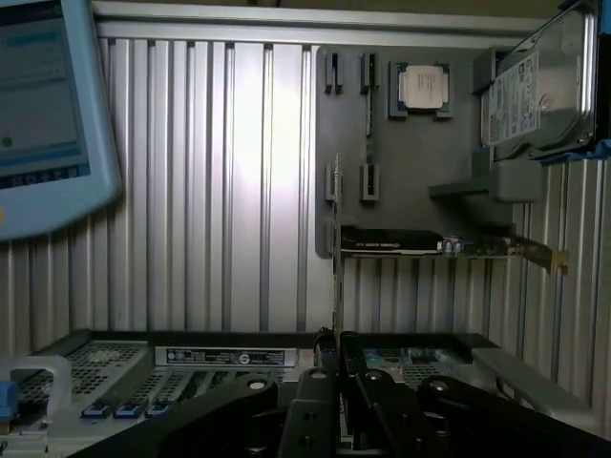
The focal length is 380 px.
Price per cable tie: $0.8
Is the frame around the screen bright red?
No, it's pale blue.
What distance separates the spot at (94, 238) from the camera? [centimeters]
Approximately 38.3 centimeters.
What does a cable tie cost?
$0.8
Can you estimate how far the pale blue screen at (42, 106) is from the computer case at (224, 359)? [centimeters]
Approximately 29.3 centimeters.
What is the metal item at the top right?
It's a hard drive with a white label.
How far is the processor at (422, 88) to the point at (430, 244)? [centimeters]
Approximately 16.0 centimeters.
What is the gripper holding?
It is holding a thin, upright piece seen edge-on.
